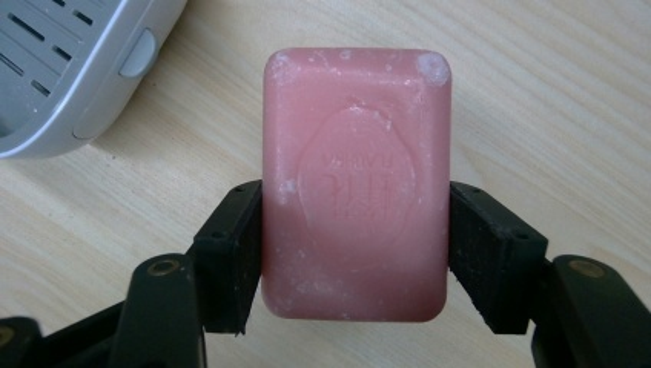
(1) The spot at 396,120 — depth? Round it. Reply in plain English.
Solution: The camera's distance to the spot at 396,120 comes out to 3 inches.
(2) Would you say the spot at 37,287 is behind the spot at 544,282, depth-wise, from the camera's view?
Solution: yes
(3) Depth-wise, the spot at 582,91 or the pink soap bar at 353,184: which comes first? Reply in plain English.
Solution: Between the pink soap bar at 353,184 and the spot at 582,91, the nearer to the camera turns out to be the pink soap bar at 353,184.
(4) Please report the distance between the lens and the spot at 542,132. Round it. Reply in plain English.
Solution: The range from the camera to the spot at 542,132 is 7 inches.
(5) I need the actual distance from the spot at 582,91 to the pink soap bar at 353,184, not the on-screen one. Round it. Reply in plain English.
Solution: A straight line from the spot at 582,91 to the pink soap bar at 353,184 would be 6 inches long.
